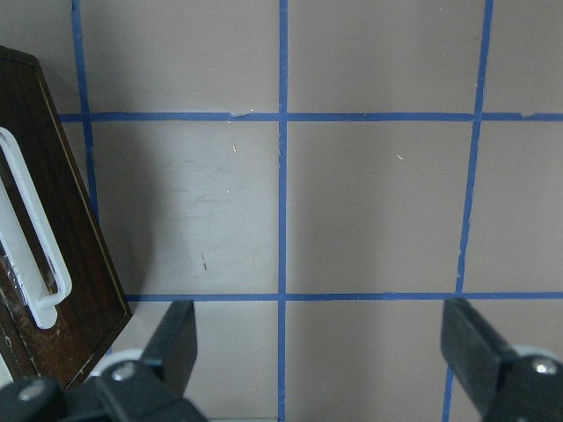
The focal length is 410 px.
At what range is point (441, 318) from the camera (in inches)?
22.05

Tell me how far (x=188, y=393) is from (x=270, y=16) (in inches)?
20.00

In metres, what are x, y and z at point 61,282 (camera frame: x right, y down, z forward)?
(-0.204, 0.066, 0.368)

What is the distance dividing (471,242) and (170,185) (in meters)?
0.394

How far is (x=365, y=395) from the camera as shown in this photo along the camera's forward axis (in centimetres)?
58.5

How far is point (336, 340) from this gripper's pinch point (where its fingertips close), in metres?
0.434

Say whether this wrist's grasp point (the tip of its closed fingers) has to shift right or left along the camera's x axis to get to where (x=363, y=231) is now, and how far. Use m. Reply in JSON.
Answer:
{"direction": "right", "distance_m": 0.085}

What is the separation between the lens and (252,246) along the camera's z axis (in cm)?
53.4

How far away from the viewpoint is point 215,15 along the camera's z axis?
47.1cm

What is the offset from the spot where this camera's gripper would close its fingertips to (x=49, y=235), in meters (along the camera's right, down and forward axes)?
(-0.222, -0.016, 0.204)

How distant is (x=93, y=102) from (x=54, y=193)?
0.121 metres

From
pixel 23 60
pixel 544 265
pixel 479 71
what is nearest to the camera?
pixel 23 60

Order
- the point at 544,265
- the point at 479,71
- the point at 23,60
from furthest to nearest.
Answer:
the point at 544,265 → the point at 479,71 → the point at 23,60

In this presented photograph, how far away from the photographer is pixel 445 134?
1.656 ft

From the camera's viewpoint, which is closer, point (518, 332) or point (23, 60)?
point (23, 60)

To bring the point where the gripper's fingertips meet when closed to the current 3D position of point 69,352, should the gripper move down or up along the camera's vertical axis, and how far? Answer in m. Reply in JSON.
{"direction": "down", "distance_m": 0.102}

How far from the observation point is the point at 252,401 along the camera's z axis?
1.918ft

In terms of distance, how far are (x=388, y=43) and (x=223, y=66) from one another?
7.68 inches

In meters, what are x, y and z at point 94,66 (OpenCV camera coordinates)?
(-0.227, -0.168, 0.481)

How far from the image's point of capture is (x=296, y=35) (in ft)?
1.564

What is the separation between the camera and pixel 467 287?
551mm

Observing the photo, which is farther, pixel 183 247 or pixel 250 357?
pixel 250 357

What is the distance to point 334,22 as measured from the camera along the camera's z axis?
1.555ft

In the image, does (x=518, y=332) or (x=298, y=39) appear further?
(x=518, y=332)

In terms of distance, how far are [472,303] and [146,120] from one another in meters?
0.485

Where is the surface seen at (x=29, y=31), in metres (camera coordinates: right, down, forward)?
(-0.298, -0.205, 0.471)

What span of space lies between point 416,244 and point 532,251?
0.509ft
